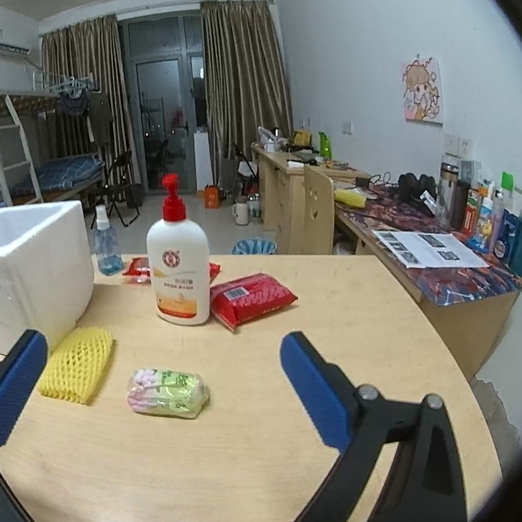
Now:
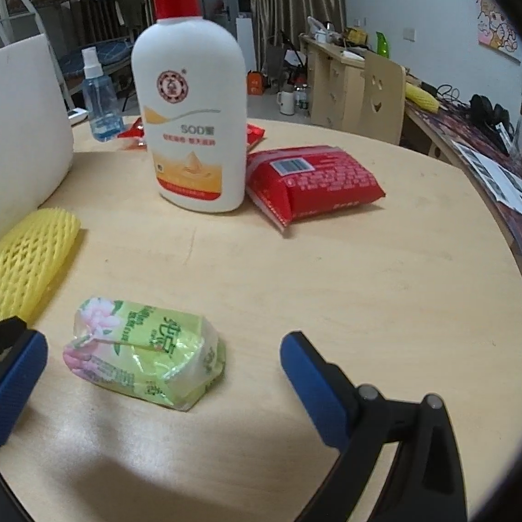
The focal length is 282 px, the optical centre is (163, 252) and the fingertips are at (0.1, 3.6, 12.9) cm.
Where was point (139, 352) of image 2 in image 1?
[170, 388]
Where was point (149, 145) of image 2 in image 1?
[154, 287]
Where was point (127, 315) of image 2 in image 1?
[161, 374]
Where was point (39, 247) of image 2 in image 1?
[95, 348]
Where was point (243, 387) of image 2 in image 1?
[221, 405]
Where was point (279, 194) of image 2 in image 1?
[229, 311]
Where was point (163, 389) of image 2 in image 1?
[184, 403]
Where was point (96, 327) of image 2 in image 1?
[145, 381]
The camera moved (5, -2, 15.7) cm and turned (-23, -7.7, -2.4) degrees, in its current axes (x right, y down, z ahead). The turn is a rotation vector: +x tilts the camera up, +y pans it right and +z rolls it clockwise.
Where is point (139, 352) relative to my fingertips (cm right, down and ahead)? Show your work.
Match in image 1: (170, 388)
Lens distortion: too large to triangulate
Depth by eye ≈ 11.9 cm
Right of the camera ≈ -1.1 cm
Down from the camera ≈ 4.4 cm
From the fingertips = (right, down, depth) − fingertips = (-1.1, 4.4, 11.9) − (0.1, 3.6, 12.9) = (-1.2, 0.8, -1.0) cm
Between the fingers? yes
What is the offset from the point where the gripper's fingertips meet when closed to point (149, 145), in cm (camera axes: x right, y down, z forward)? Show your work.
Match in image 1: (154, 287)
Lens distortion: small
With the camera's turn undone = (154, 287) rotated by (23, 7.7, 2.4) degrees = (194, 172)
Disparity in x = 194 − 149 = 45 px
Pixels from centre = 194 − 163 = 31 px
Depth = (focal length × move right − pixels from centre × move ahead) ÷ disparity = (282 × 5 − 31 × 15.7) ÷ 45 = (1410 − 486.7) ÷ 45 = 923.3 ÷ 45 = 20.5 cm
Right of the camera ≈ -1.0 cm
Down from the camera ≈ -8.2 cm
From the fingertips = (right, down, depth) − fingertips = (-1.0, -8.2, 20.5) − (0.1, 3.6, 12.9) = (-1.1, -11.8, 7.6) cm
Between the fingers? no
